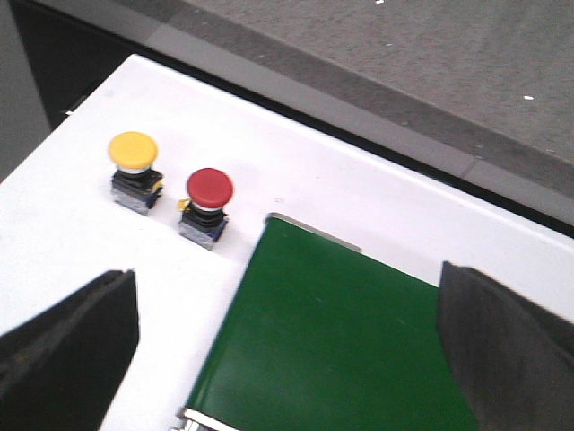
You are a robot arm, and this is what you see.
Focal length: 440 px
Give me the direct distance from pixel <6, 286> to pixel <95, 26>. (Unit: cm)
33.5 centimeters
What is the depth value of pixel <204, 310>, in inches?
14.5 inches
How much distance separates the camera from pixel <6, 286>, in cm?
34.7 centimeters
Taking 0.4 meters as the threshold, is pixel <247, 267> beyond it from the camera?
nope
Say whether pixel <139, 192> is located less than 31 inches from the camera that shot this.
yep
